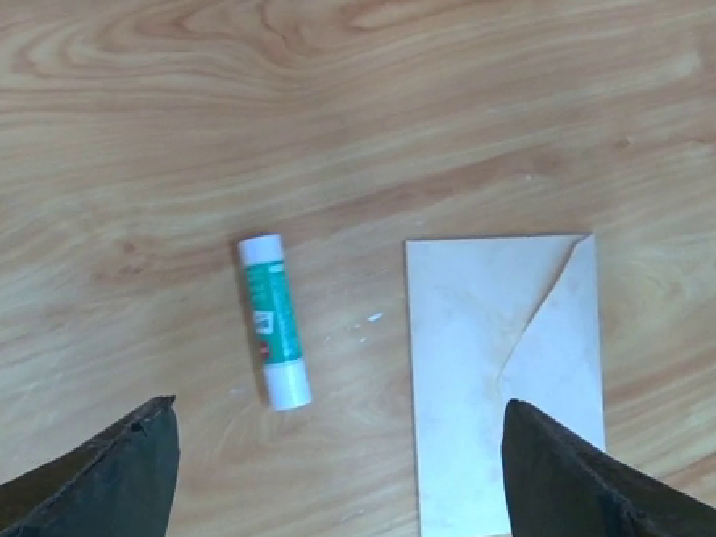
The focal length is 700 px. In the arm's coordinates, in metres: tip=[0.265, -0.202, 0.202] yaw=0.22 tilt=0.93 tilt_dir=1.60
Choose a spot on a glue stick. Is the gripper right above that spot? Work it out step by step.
Glue stick: at (260, 250)
Going straight down, the gripper lands at: (241, 369)
Offset right in the picture ≈ 0.006 m
Offset up in the picture ≈ 0.056 m
Picture right, in the arm's axes = (cos(yaw), sin(yaw)) = (cos(0.22), sin(0.22)) = (0.976, 0.218)
Picture up, in the arm's axes = (-sin(yaw), cos(yaw)) = (-0.218, 0.976)
Move = offset right · picture right + offset up · picture up = 0.006 · (0.976, 0.218) + 0.056 · (-0.218, 0.976) = (-0.006, 0.056) m
New position = tip + move = (0.265, -0.202) + (-0.006, 0.056) = (0.259, -0.146) m
Length of the move = √((-0.006)² + 0.056²) = 0.056 m
Lined up (within 0.02 m)? 0.056 ≥ 0.02, so no
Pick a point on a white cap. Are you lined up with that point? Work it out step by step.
White cap: at (289, 382)
Going straight down, the gripper lands at: (241, 369)
Offset right in the picture ≈ 0.020 m
Offset up in the picture ≈ -0.006 m
Picture right, in the arm's axes = (cos(yaw), sin(yaw)) = (cos(0.22), sin(0.22)) = (0.976, 0.218)
Picture up, in the arm's axes = (-sin(yaw), cos(yaw)) = (-0.218, 0.976)
Move = offset right · picture right + offset up · picture up = 0.020 · (0.976, 0.218) + (-0.006) · (-0.218, 0.976) = (0.021, -0.001) m
New position = tip + move = (0.265, -0.202) + (0.021, -0.001) = (0.286, -0.203) m
Length of the move = √(0.021² + (-0.001)²) = 0.021 m
Lined up (within 0.02 m)? 0.021 ≥ 0.02, so no
